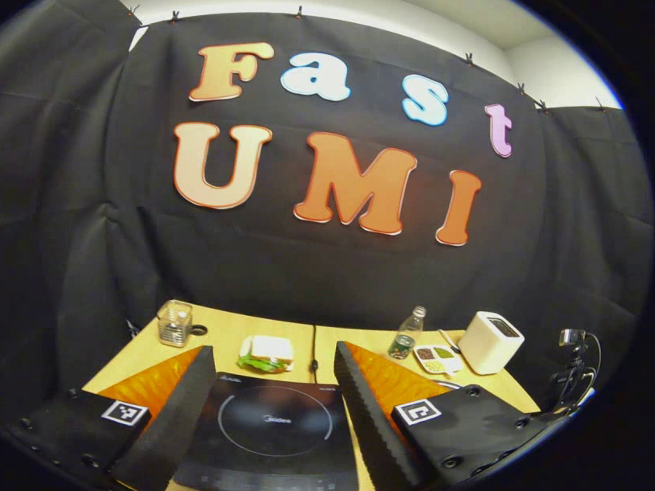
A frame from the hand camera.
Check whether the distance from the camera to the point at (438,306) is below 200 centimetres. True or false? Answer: True
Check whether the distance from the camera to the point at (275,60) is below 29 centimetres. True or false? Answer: False
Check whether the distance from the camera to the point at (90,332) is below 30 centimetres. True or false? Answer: False
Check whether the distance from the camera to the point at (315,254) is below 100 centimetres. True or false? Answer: True
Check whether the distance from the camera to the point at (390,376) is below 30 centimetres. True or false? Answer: True
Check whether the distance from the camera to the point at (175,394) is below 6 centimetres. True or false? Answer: False
